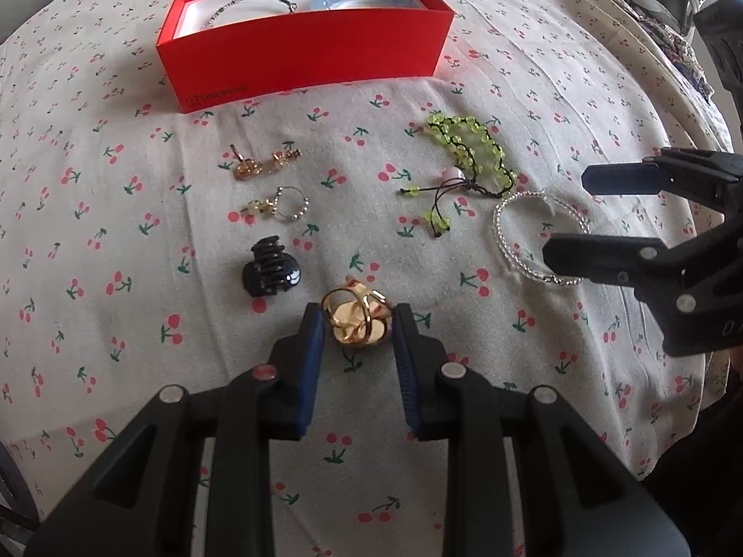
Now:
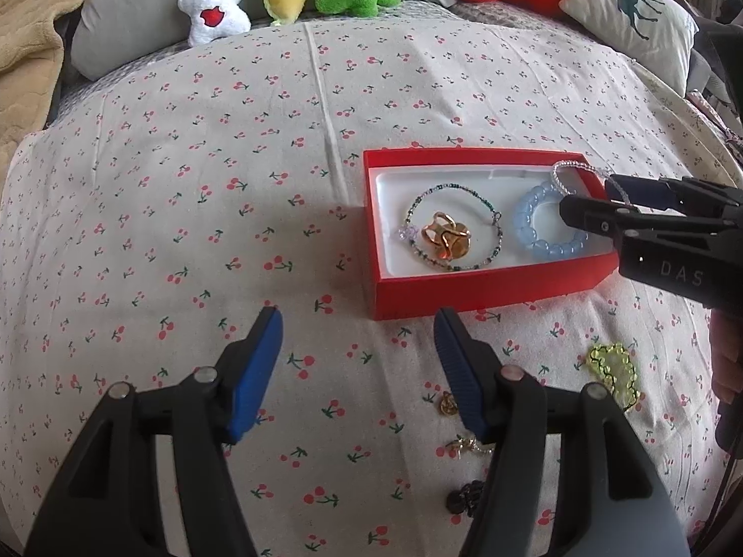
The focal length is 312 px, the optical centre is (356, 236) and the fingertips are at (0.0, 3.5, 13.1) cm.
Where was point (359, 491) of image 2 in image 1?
[148, 266]
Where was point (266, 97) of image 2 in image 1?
out of view
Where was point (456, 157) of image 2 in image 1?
out of view
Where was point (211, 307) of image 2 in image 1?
[61, 140]
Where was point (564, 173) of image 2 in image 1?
out of view
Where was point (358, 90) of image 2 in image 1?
out of view
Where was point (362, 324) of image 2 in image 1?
[171, 116]
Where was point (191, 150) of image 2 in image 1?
[70, 52]
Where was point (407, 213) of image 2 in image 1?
[209, 19]
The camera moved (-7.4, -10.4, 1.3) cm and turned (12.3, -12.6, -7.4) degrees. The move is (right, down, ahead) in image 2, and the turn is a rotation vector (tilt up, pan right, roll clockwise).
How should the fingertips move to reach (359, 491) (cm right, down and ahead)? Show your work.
Match in image 1: (148, 266)
Lens distortion: too large to triangulate
Estimated depth ≈ 12.5 cm
Right of the camera ≈ 0.2 cm
Down from the camera ≈ 13.6 cm
From the fingertips = (right, down, depth) - fingertips = (0.2, 13.6, 12.5) - (0.0, 3.5, 13.1) = (0.2, 10.1, -0.6) cm
If I closed now, would that point be between the fingertips? no
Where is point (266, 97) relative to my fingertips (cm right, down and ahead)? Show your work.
Match in image 1: out of view, so can't triangulate
Estimated depth ≈ 30.2 cm
Right of the camera ≈ -9.6 cm
Down from the camera ≈ -14.8 cm
From the fingertips = (right, down, depth) - fingertips = (-9.6, -14.8, 30.2) - (0.0, 3.5, 13.1) = (-9.6, -18.3, 17.1) cm
If I closed now, would that point be between the fingertips? no
